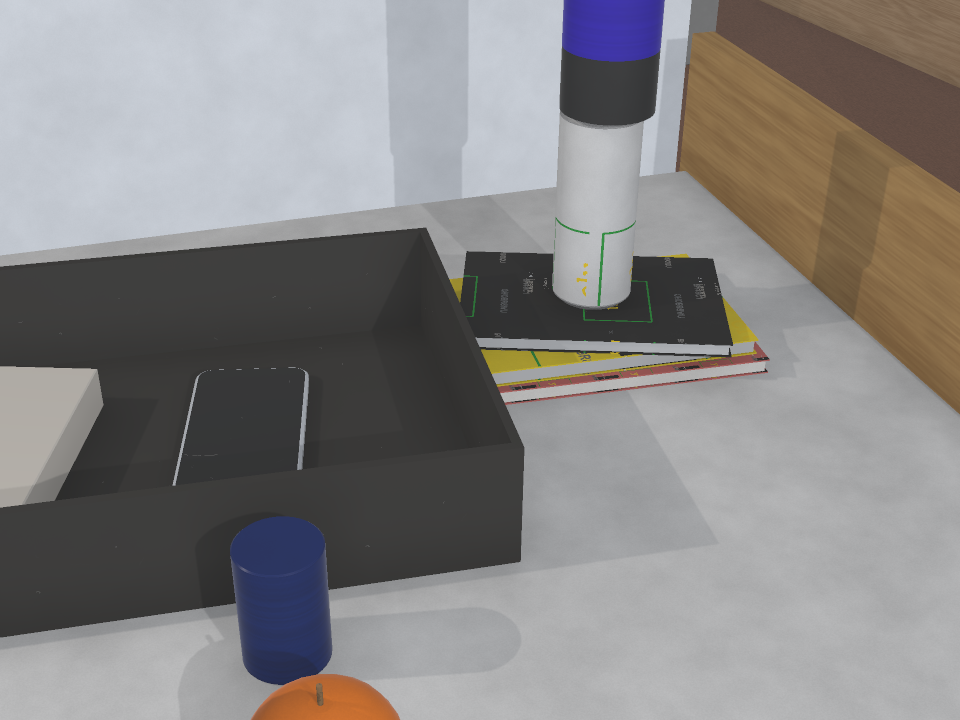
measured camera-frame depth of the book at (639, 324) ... 84.9 cm
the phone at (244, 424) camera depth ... 78.2 cm
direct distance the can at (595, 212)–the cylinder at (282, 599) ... 35.1 cm
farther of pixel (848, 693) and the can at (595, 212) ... the can at (595, 212)
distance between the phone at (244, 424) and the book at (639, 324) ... 26.3 cm
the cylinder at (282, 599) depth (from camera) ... 58.8 cm
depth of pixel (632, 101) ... 78.0 cm
